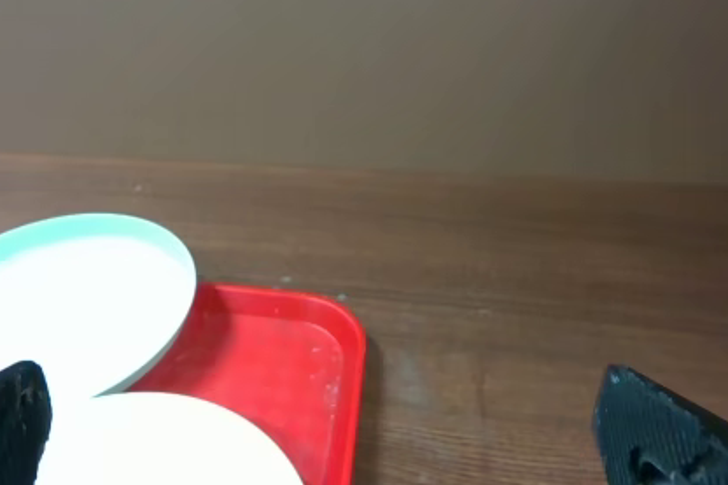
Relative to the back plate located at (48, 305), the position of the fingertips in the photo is lower.
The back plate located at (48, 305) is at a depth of 39.9 cm.
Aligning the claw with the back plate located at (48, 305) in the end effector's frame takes 19.5 cm to the left and 17.4 cm down.
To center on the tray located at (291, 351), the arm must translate left.
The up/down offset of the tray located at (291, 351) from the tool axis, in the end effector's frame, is 18.1 cm down.
